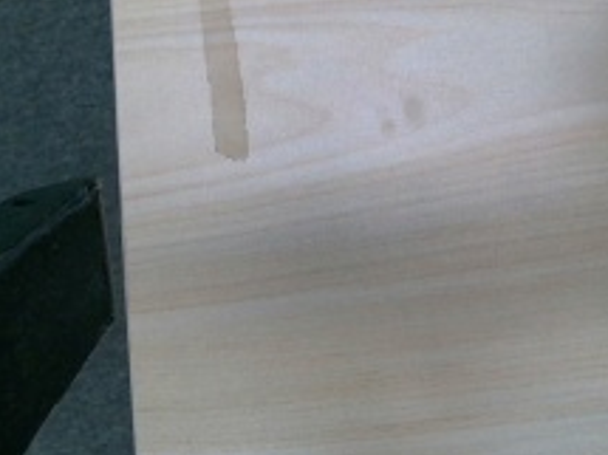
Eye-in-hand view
Point <451, 436> sits 6.2 inches from the camera.
Judging by eye, point <357, 154> is 6.8 inches from the camera.
In this image, point <49, 159> is behind point <295, 29> by roughly 28.2 inches.
